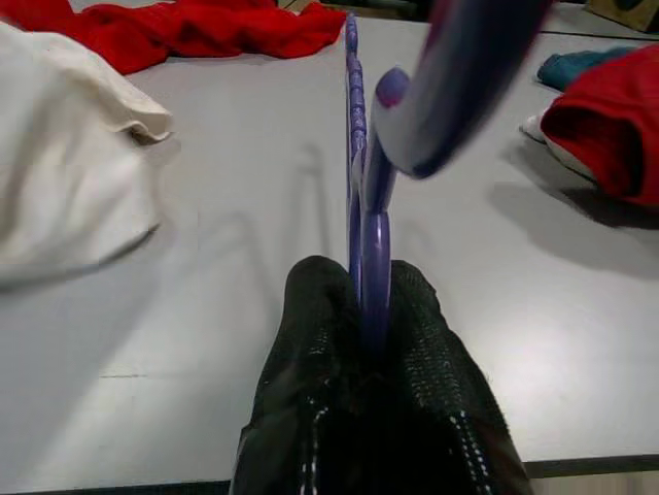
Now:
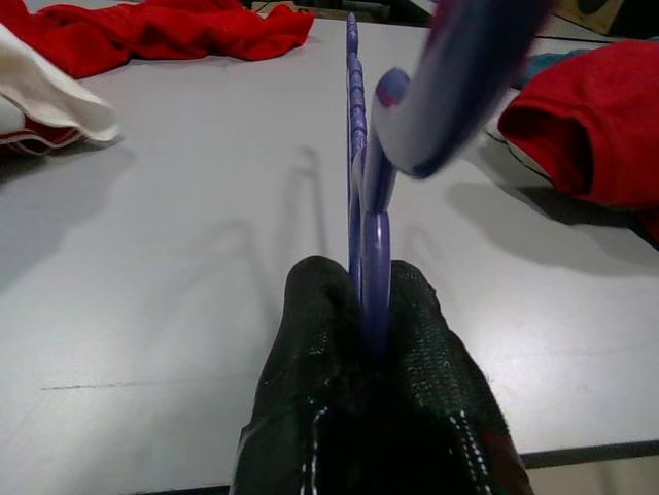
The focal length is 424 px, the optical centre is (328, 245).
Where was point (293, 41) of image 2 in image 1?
[326, 39]
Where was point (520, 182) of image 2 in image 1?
[563, 183]
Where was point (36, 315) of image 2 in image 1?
[90, 305]
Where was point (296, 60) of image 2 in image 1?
[329, 57]
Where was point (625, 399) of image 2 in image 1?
out of view
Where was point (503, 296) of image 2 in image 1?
[548, 300]
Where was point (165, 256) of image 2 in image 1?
[209, 251]
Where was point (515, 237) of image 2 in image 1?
[558, 240]
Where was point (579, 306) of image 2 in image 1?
[628, 313]
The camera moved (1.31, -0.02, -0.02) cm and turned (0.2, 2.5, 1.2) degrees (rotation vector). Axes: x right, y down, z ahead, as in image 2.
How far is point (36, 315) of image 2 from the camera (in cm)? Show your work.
Same point in image 1: (90, 305)
Lens distortion: small
Corrected for the turn = (90, 305) rotated by (-0.2, -2.5, -1.2) degrees = (66, 313)
Shift in x = 66 - 36 = 30 px
Pixels from centre = 66 - 328 = -262 px
Depth = (focal length * move right - pixels from centre * move ahead) / shift = (424 * 1.31 - (-262) * (-0.02)) / 30 = (555.44 - 5.24) / 30 = 550.2 / 30 = 18.3 cm
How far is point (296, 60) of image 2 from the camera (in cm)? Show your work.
Same point in image 1: (329, 57)
Lens distortion: small
Corrected for the turn = (329, 57) rotated by (-0.2, -2.5, -1.2) degrees = (307, 59)
Shift in x = 307 - 296 = 11 px
Pixels from centre = 307 - 328 = -21 px
Depth = (focal length * move right - pixels from centre * move ahead) / shift = (424 * 1.31 - (-21) * (-0.02)) / 11 = (555.44 - 0.42) / 11 = 555.02 / 11 = 50.5 cm
